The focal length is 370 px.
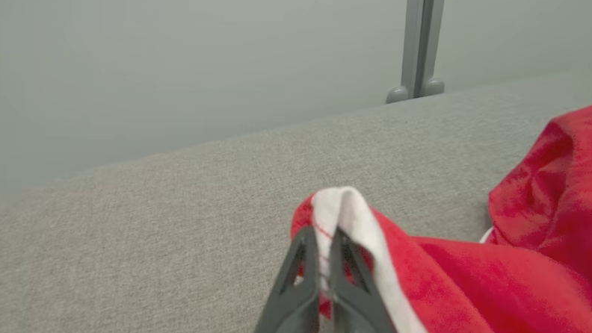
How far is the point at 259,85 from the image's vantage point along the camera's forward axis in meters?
0.54

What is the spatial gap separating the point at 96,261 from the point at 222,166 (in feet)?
0.33

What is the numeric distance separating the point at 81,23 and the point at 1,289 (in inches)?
13.42

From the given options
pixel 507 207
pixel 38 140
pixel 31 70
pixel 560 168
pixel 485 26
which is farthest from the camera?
pixel 485 26

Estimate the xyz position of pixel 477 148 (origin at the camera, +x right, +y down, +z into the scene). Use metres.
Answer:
(0.123, -0.012, 0.244)

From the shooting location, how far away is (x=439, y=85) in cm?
62.4

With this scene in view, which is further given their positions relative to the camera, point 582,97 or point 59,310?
point 582,97

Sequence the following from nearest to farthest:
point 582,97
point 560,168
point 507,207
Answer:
point 560,168, point 507,207, point 582,97

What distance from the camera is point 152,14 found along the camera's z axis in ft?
1.51

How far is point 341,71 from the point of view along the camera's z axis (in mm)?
563

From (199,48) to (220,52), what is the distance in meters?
0.03

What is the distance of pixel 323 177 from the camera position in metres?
0.24

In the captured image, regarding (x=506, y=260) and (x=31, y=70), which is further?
(x=31, y=70)

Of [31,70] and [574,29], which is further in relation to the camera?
[574,29]

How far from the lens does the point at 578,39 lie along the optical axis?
0.61 meters

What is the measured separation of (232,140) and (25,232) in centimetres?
15.2

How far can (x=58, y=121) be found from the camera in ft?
1.66

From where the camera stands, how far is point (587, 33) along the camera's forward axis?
61.1 cm

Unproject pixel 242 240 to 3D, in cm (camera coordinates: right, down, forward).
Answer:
(-2.9, 4.1, 20.7)

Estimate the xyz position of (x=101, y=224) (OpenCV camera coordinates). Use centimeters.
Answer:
(-12.2, 3.7, 24.2)

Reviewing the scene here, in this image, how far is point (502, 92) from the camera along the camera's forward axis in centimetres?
32.2

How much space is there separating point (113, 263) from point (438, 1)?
1.784 feet

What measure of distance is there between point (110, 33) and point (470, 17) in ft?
1.66
